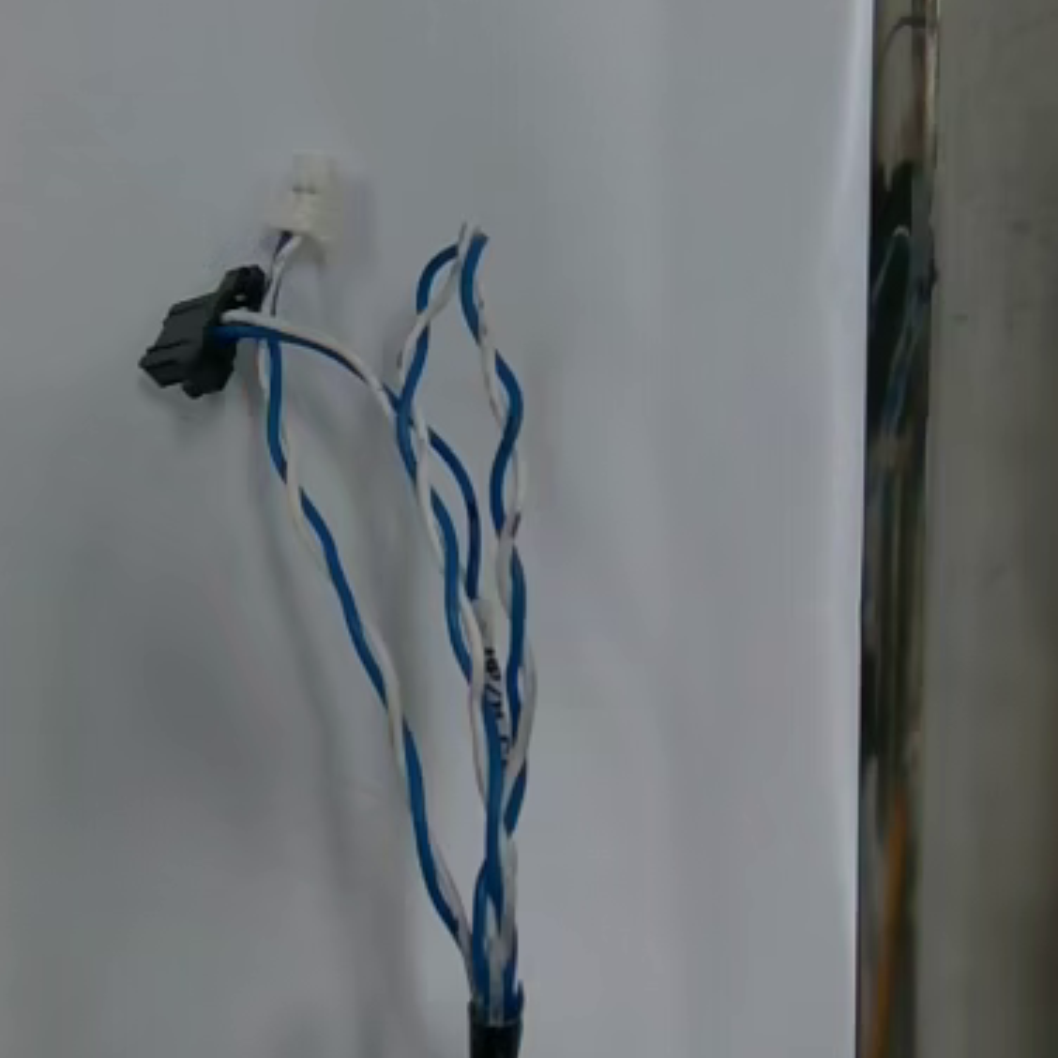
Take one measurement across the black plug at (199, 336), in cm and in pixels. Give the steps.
True size ≈ 1.2 cm
Opposite edges: (178, 385), (228, 271)
Size in the image = √((228 - 178)² + (385 - 271)²) = 124 px
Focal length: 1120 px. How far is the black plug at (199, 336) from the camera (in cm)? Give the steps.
Depth = focal length · true size / size in the image = 1120 · 1.2 / 124 = 10.8 cm
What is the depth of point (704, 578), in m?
0.128
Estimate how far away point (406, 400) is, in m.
0.118
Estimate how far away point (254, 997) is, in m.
0.133
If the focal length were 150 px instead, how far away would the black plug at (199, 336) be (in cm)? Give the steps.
Depth = focal length · true size / size in the image = 150 · 1.2 / 124 = 1.5 cm
